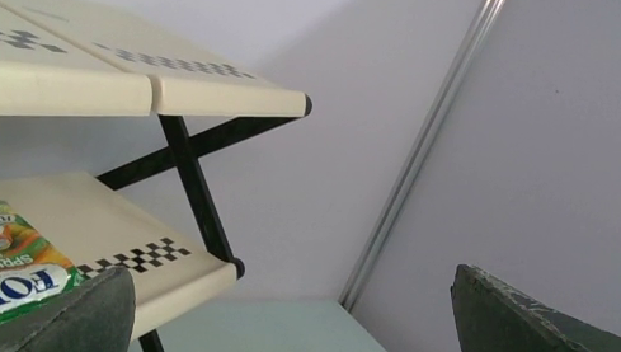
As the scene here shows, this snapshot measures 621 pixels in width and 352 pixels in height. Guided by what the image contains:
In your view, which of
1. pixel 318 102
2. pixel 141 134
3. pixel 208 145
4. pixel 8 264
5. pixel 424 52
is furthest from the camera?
pixel 424 52

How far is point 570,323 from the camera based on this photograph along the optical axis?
10.0cm

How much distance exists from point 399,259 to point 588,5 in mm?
555

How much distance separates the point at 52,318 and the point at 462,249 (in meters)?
0.962

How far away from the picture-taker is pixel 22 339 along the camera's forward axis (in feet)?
0.299

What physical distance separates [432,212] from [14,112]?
0.897 m

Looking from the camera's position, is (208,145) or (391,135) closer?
(208,145)

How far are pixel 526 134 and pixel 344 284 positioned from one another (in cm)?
47.5

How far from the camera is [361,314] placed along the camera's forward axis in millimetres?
1160

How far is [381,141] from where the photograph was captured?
3.358ft

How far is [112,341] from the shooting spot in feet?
0.423

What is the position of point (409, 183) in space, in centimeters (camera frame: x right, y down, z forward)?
(19.7, 1.6, 109.7)

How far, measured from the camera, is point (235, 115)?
43.5 centimetres

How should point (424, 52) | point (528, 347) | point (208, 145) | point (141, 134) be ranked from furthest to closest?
point (424, 52) > point (141, 134) > point (208, 145) > point (528, 347)

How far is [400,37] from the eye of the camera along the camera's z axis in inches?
36.75

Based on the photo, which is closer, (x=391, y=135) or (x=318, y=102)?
(x=318, y=102)

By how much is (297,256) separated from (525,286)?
40.5 cm

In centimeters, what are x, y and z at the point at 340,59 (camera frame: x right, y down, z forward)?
(4.8, -18.4, 88.2)

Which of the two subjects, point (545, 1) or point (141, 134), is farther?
point (545, 1)

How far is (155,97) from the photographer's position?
1.123 feet

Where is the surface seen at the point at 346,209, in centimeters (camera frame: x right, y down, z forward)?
(6.8, 6.5, 105.4)

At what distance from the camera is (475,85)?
3.376ft

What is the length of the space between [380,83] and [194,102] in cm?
62.1
